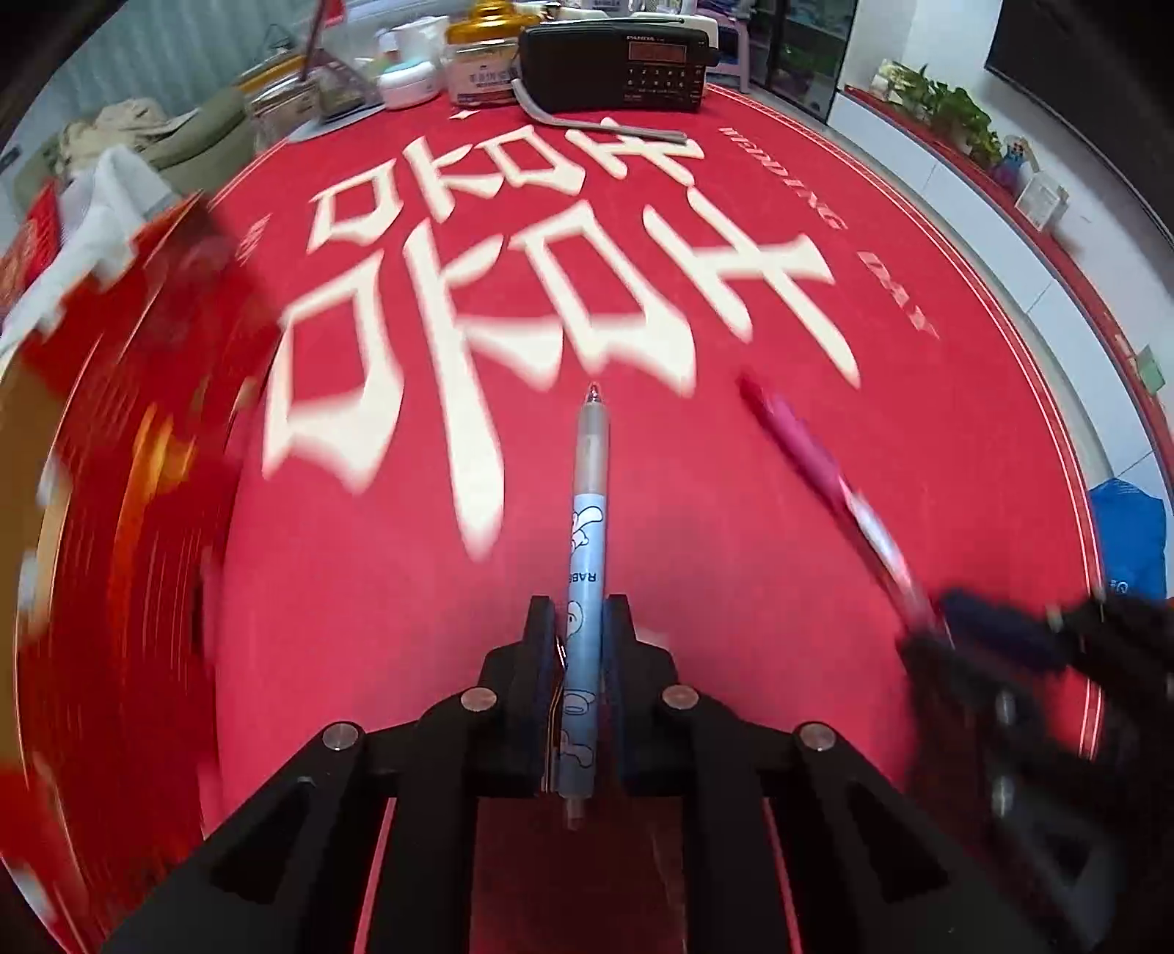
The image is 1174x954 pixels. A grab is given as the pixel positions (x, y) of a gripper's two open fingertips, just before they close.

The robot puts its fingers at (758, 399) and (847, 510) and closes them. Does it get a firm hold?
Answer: No

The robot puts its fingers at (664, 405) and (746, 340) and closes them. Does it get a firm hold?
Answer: No

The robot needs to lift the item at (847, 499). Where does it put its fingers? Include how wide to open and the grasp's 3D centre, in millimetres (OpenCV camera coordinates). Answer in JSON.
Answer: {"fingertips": [[772, 509], [844, 426]], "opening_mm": 51, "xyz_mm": [84, -13, 144]}

